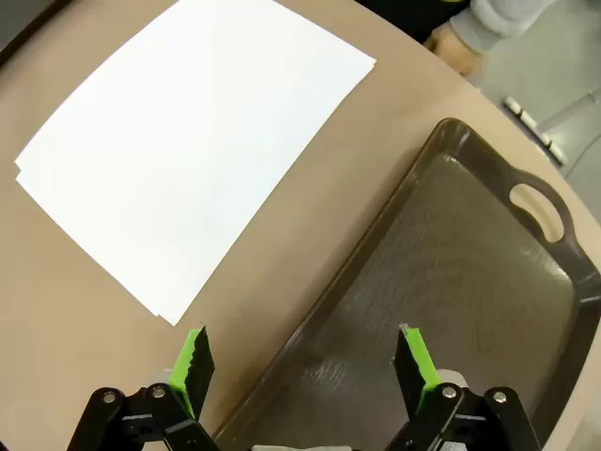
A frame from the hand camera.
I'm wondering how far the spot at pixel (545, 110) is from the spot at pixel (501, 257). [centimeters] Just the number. 192.4
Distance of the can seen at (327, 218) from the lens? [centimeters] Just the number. not in the image
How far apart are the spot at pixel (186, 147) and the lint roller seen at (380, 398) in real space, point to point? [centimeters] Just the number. lint roller not visible
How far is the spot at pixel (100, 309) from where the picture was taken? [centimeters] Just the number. 22.7
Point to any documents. (193, 151)
